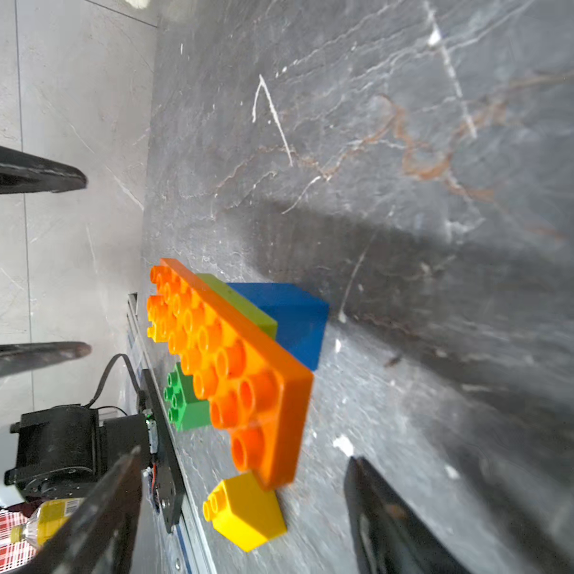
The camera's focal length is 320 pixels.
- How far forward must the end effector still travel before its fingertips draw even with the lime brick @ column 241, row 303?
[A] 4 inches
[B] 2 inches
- B
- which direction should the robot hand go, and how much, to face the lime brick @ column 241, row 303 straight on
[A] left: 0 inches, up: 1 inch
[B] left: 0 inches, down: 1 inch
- A
